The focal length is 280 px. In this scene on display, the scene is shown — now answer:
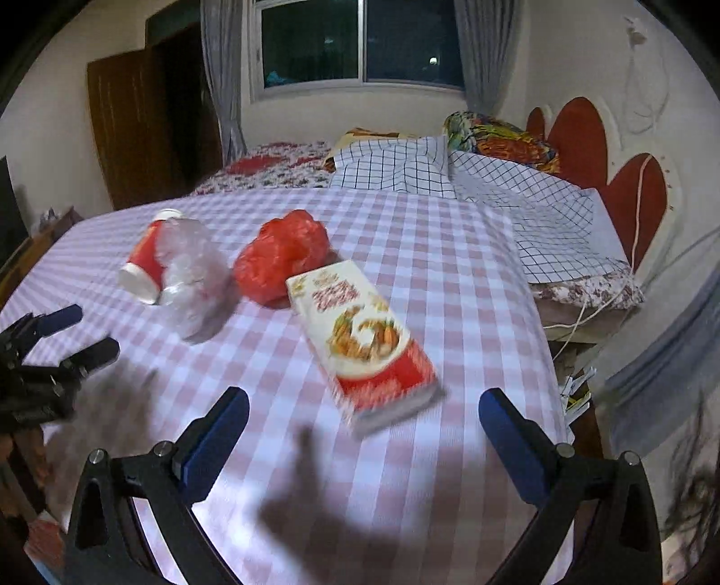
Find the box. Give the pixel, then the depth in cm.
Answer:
(364, 338), 14.8 cm

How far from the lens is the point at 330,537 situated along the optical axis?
0.324ft

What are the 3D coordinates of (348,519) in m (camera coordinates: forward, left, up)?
(0.106, 0.007, -0.104)

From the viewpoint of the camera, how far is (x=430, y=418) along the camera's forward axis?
14.6cm

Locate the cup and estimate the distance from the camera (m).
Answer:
[144, 266], 0.186 m

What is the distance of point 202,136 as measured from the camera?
80.38 inches

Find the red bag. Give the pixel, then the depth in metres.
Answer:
(283,261), 0.187 metres

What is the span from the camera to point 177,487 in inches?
2.07

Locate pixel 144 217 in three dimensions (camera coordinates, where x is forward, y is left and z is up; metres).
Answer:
(0.373, 0.410, 0.171)

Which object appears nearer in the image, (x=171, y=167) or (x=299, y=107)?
(x=299, y=107)

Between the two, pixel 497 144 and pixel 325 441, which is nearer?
pixel 325 441

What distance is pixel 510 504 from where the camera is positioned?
4.10 inches

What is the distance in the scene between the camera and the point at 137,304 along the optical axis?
0.213m

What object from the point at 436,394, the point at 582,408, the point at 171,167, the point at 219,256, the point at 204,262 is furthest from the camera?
the point at 171,167

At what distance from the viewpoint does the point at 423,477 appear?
0.122 m

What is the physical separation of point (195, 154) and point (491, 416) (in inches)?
126.47

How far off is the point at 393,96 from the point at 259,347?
82.38 inches

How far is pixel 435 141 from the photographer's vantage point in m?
0.972

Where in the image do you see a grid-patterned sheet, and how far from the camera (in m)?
(517, 198), 0.982 m

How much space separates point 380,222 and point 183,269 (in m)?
0.213

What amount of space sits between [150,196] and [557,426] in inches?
109.14

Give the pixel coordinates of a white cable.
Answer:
(579, 320)
